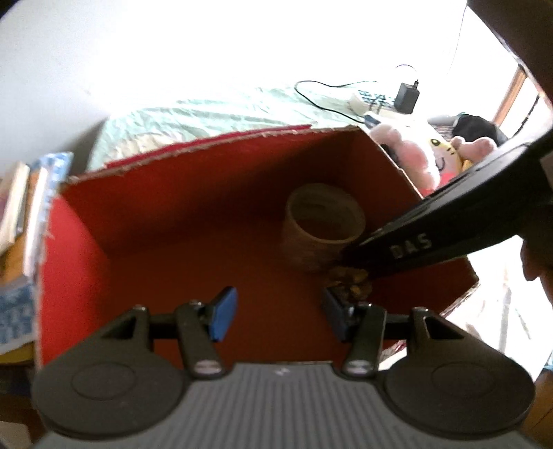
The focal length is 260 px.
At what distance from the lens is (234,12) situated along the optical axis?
0.379m

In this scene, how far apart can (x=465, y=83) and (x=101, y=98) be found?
4.048 feet

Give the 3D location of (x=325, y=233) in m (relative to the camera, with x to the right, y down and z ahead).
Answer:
(0.047, 0.005, 0.298)

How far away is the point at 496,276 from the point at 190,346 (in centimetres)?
43.7

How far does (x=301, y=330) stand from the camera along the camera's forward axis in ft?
0.787

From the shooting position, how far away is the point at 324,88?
22.65 inches

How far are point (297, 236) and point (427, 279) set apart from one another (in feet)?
0.417

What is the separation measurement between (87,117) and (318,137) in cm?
53.4

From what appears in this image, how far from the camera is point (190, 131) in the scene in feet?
1.362

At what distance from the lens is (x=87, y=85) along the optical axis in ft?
1.172

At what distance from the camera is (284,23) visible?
0.432m

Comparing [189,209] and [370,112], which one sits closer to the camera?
[189,209]

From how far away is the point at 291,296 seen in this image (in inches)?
10.23

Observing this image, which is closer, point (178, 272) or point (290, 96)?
point (178, 272)

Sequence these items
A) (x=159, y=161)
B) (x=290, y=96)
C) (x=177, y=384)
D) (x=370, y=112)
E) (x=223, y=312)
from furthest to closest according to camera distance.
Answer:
1. (x=290, y=96)
2. (x=370, y=112)
3. (x=159, y=161)
4. (x=223, y=312)
5. (x=177, y=384)

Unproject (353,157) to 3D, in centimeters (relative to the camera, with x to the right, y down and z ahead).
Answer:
(7.2, -7.5, 25.7)

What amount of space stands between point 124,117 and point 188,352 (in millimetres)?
558

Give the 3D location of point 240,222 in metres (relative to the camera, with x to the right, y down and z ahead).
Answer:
(-0.051, -0.007, 0.290)

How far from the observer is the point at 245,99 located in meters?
0.499

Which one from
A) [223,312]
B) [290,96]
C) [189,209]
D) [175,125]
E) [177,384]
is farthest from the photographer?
[290,96]

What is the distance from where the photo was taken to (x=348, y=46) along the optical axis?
1.717 feet

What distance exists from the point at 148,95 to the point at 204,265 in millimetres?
434

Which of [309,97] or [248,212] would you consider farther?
[309,97]
